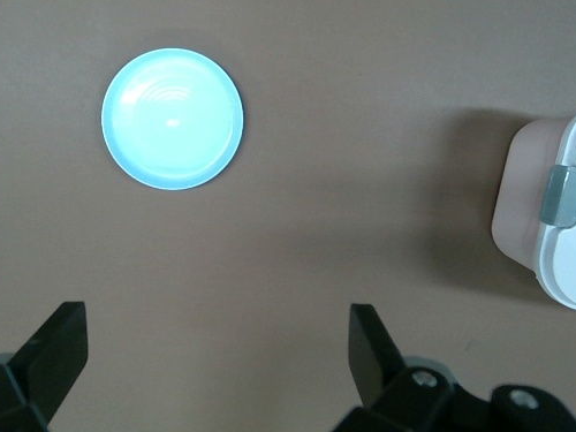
What's the depth of the blue plate @ column 171, row 112 in this frame? Reply in plain English. Answer: Maybe 59.5 cm.
How wide is the blue plate @ column 171, row 112, so I know how far to open the claw? Reply in plain English. Answer: It's about 18.4 cm across.
